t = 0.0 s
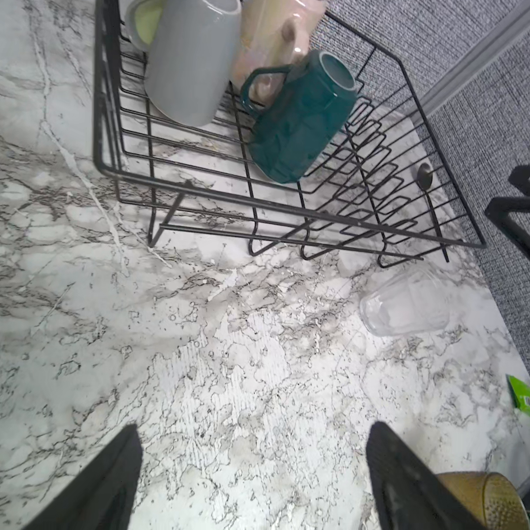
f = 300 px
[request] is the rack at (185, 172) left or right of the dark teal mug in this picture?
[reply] left
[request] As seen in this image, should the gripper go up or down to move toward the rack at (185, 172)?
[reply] up
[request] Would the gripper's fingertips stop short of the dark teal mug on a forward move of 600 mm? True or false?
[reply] False
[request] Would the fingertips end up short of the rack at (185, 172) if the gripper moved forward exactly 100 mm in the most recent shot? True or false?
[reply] True
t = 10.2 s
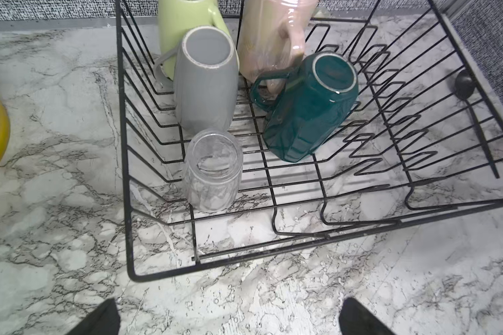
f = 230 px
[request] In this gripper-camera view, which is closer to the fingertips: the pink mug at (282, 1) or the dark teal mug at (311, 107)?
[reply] dark teal mug
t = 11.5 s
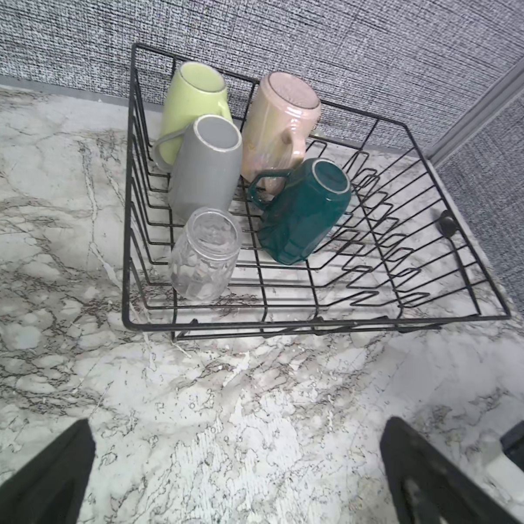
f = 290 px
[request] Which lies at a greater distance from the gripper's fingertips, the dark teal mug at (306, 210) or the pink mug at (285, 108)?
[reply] pink mug
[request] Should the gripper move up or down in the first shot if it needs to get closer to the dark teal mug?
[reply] up
